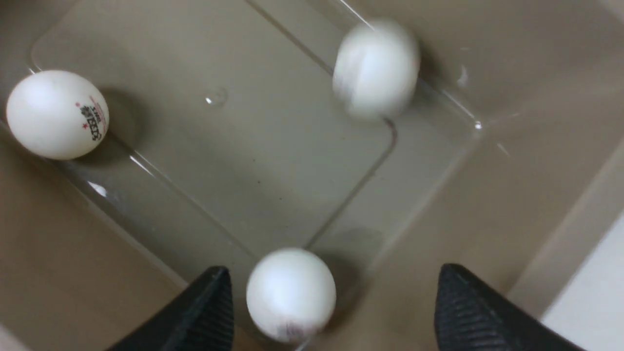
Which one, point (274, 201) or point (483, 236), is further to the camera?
point (274, 201)

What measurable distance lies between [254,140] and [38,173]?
104 mm

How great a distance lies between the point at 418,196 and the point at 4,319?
180 mm

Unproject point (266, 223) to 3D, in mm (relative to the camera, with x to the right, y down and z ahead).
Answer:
(-28, 20, 223)

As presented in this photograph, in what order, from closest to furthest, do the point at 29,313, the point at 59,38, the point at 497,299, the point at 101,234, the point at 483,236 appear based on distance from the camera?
the point at 497,299, the point at 29,313, the point at 483,236, the point at 101,234, the point at 59,38

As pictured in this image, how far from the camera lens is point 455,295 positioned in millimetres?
104

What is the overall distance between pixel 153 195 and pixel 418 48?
0.15 metres

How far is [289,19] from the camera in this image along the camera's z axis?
0.775 ft

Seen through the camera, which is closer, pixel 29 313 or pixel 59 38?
pixel 29 313

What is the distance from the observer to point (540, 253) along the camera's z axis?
151mm

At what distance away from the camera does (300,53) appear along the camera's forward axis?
9.24 inches

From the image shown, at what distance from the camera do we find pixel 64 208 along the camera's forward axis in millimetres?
204

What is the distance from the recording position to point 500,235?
17.5 centimetres

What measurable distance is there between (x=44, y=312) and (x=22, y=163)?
0.10 metres

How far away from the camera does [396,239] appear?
0.747 ft

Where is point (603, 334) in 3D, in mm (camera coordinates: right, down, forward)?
(148, 79, 232)

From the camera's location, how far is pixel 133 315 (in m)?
0.17

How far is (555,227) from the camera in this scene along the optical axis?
0.15 meters

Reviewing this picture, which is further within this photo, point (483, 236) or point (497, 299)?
point (483, 236)

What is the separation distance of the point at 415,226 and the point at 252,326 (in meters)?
0.10

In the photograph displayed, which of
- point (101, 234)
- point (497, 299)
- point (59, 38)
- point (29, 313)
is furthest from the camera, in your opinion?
point (59, 38)

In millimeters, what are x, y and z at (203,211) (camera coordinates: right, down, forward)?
(-59, 14, 222)

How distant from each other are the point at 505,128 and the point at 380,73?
0.08 m
